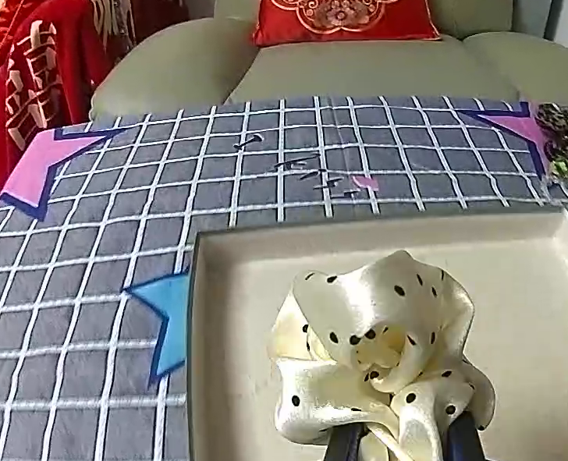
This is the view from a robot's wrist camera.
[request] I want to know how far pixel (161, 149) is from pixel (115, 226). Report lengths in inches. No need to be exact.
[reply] Around 5 inches, point to point.
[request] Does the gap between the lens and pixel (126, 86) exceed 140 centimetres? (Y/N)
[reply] N
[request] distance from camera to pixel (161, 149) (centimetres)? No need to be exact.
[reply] 49 centimetres from the camera.
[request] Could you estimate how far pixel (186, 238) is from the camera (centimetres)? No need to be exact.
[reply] Roughly 38 centimetres.
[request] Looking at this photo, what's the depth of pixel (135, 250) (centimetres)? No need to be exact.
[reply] 38 centimetres, roughly.
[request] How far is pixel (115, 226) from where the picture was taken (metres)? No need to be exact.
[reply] Depth: 0.40 metres.
